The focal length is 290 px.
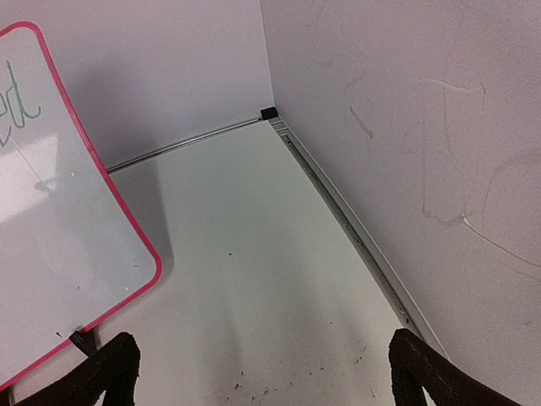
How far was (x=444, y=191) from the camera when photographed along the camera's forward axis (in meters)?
0.183

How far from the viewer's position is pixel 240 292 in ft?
0.923

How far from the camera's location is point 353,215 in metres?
0.337

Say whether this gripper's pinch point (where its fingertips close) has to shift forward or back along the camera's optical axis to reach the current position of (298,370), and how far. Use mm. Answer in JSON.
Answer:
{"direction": "forward", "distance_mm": 123}

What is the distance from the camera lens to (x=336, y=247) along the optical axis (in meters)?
0.300

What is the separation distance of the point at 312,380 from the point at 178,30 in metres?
0.515

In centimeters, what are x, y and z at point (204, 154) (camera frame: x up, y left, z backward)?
(8.1, 9.7, -46.6)

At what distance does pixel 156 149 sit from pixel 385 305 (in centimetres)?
48.5

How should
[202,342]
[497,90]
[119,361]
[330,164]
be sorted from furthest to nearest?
[330,164] > [202,342] > [497,90] > [119,361]

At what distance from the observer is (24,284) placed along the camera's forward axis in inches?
8.07

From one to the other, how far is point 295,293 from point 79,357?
9.72 inches

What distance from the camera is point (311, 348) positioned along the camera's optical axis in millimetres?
230

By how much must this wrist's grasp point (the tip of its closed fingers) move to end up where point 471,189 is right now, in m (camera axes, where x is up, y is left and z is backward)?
(0.061, -0.131, -0.060)

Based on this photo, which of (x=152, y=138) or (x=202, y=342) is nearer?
(x=202, y=342)

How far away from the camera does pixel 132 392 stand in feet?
0.256

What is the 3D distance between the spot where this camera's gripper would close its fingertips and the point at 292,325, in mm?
166

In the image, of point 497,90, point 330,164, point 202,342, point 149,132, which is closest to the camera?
point 497,90

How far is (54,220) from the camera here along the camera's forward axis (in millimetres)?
216

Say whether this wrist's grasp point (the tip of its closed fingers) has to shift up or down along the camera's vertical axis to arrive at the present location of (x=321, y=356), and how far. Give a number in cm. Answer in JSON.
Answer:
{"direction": "down", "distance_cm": 7.9}

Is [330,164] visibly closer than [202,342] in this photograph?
No

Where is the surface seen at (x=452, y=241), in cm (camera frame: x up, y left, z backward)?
(-2.8, -14.0, -18.5)

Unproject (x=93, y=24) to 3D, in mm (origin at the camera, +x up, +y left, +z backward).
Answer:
(294, 280, -358)

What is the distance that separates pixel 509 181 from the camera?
122 mm

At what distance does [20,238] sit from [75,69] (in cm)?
34.6

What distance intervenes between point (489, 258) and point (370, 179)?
15.4 cm

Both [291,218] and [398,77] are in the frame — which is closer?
[398,77]

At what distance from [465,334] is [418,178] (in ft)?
0.439
